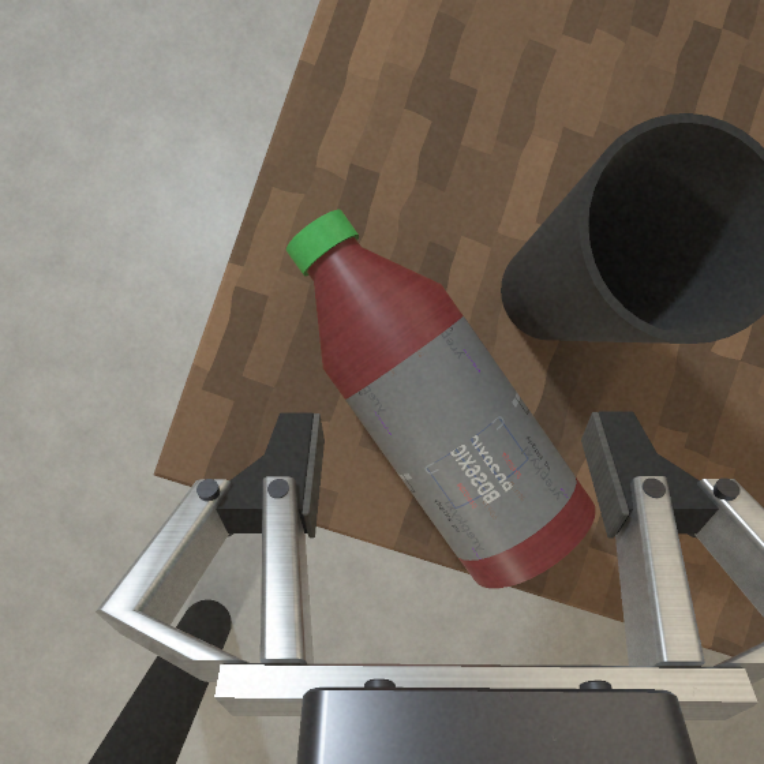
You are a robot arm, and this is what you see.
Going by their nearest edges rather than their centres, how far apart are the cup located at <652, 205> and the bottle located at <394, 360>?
About 0.025 metres
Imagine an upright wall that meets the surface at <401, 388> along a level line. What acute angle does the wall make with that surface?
About 69 deg
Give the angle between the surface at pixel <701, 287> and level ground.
About 84 deg
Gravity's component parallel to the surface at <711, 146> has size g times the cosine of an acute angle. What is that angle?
About 6 deg
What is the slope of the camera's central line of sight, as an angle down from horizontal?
About 85 deg
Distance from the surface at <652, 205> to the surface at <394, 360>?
About 0.121 metres
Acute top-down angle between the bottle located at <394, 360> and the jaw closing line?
About 55 deg
